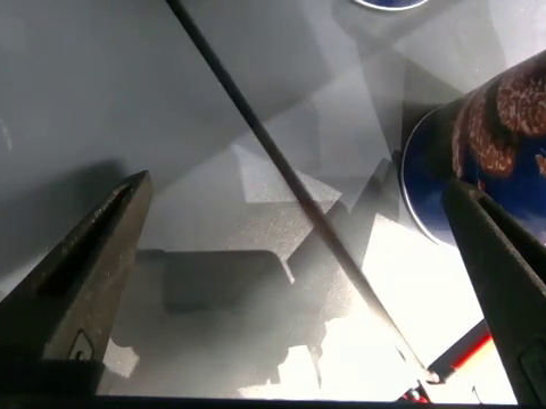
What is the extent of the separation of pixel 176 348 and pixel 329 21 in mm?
148

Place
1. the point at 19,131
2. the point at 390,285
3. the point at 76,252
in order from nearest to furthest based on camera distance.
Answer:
the point at 76,252
the point at 19,131
the point at 390,285

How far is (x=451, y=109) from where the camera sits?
0.14 meters

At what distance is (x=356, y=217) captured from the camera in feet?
0.52

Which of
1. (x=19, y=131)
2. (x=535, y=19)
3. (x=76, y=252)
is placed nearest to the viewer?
(x=76, y=252)

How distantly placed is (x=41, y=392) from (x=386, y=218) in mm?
137

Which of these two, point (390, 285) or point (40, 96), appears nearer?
point (40, 96)

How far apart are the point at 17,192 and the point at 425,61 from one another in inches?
7.02

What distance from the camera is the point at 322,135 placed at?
156 mm

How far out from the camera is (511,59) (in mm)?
188

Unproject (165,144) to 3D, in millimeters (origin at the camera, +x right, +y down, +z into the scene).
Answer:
(-41, -23, 142)

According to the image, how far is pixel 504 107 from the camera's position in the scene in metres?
0.11

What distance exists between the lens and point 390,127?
164 mm

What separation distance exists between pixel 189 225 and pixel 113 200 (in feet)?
0.13

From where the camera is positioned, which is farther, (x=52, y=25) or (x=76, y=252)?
(x=52, y=25)

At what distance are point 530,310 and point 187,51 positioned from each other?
0.14 metres

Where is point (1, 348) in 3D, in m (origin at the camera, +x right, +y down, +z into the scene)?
(-0.048, 0.025, 0.064)

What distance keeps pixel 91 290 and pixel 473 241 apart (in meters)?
0.10

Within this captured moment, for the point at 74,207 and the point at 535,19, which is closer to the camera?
the point at 74,207

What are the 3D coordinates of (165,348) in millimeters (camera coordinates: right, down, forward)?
(-39, 53, 135)

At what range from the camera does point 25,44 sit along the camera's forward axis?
13.5 cm

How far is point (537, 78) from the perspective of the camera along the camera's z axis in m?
0.10

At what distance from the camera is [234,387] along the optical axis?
139 mm
